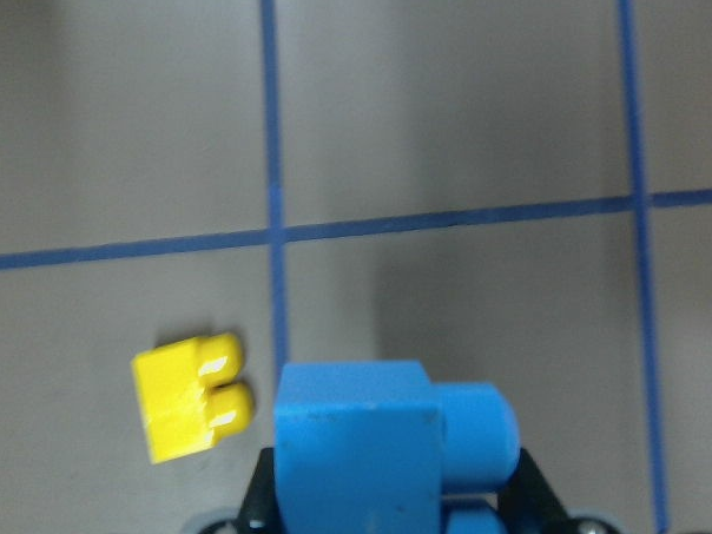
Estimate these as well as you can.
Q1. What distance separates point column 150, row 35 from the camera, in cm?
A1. 36.8 cm.

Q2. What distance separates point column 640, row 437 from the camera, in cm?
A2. 35.3 cm.

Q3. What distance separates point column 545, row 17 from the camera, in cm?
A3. 36.9 cm.

